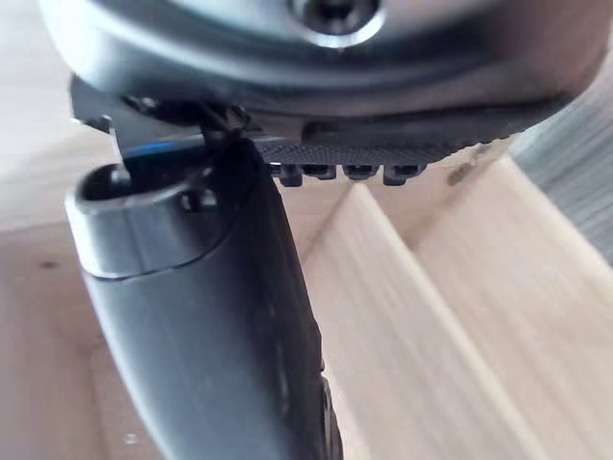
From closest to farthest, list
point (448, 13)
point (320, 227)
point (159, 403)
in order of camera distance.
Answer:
point (448, 13), point (159, 403), point (320, 227)

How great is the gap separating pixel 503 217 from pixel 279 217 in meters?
0.661

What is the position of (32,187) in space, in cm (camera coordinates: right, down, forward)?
(-18.8, -2.9, 20.2)

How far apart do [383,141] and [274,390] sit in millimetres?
61

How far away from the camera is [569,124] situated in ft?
1.730

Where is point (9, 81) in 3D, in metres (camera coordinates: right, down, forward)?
(-0.162, -0.081, 0.157)

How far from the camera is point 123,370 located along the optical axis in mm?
61

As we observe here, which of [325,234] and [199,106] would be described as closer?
[199,106]

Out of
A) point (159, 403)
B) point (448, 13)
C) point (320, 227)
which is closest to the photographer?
point (448, 13)

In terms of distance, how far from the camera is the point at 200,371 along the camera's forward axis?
5.9 centimetres

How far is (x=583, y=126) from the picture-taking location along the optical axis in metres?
0.511

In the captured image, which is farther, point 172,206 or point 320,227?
point 320,227

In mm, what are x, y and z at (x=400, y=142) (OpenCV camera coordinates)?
(22, -20, 67)

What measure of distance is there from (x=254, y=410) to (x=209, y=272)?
31 millimetres

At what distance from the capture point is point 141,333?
5.8cm

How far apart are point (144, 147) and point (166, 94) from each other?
10 millimetres

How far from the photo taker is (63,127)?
185 mm

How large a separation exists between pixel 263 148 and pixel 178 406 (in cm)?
6.2

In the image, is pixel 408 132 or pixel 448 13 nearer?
pixel 448 13

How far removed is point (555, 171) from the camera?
0.554 m

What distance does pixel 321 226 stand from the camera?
1.413 ft

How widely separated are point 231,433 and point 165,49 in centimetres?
7.3

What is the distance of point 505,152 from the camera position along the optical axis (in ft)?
1.929
